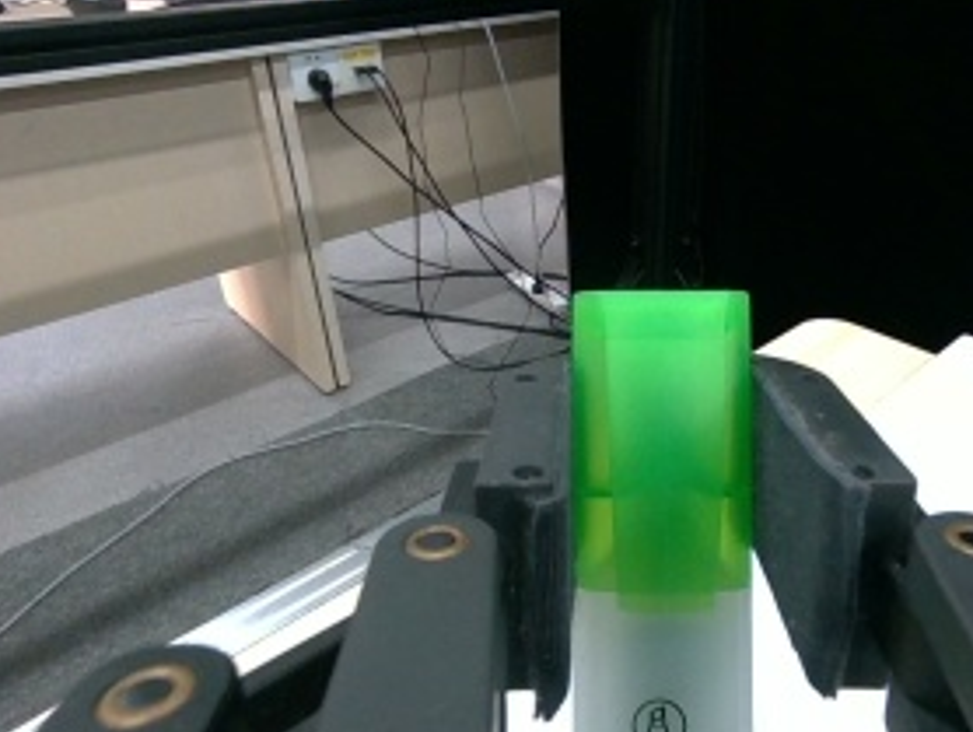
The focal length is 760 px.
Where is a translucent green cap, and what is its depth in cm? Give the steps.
Position in the image: (663, 341)
Edges: (661, 292), (661, 604)
Size in the image = 604 - 292 = 312 px
Actual size ≈ 3.8 cm
Depth = focal length × actual size / size in the image = 760 × 3.8 / 312 = 9.3 cm
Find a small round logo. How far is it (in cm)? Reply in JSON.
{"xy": [656, 726], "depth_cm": 9.2}
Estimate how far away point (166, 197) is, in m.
1.32
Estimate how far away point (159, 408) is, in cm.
165.6
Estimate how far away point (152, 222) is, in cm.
132.4
